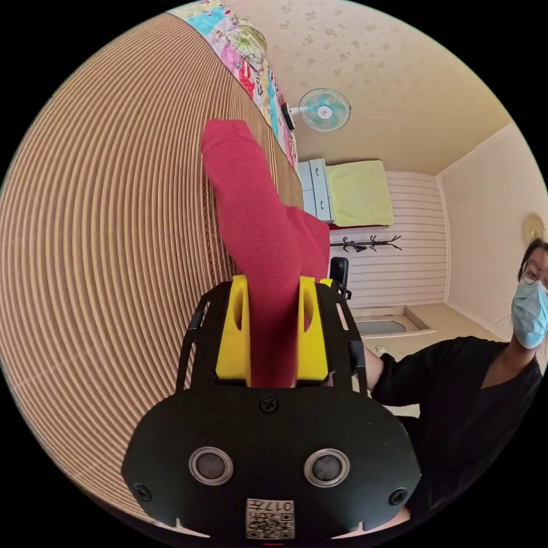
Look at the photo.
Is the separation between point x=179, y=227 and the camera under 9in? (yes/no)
yes
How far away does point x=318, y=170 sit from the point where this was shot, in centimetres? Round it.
174
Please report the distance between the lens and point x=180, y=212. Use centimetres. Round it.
15
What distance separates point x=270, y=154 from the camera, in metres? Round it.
0.47
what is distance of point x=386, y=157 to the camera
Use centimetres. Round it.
152
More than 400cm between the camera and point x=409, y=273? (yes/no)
no
